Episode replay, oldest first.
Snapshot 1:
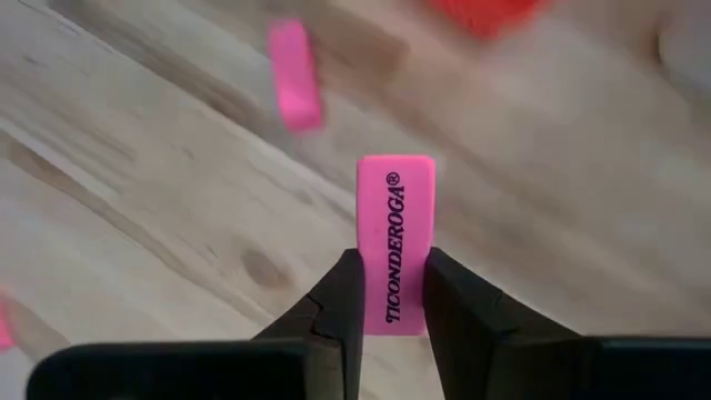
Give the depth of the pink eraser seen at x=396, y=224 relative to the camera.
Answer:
~95 millimeters
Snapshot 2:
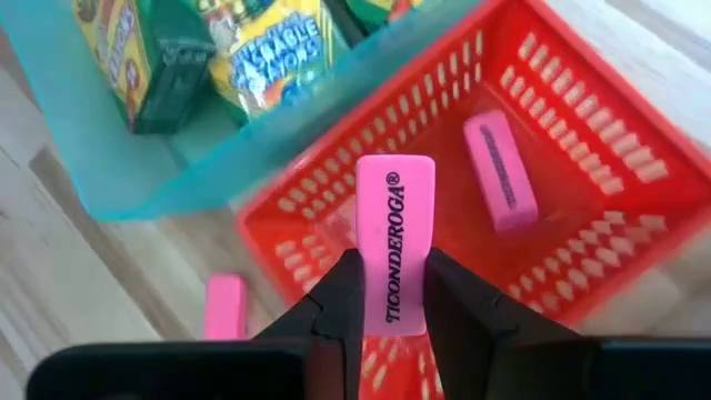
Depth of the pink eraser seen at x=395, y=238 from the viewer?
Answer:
~95 millimeters
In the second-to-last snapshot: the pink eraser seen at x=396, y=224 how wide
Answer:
~19 millimeters
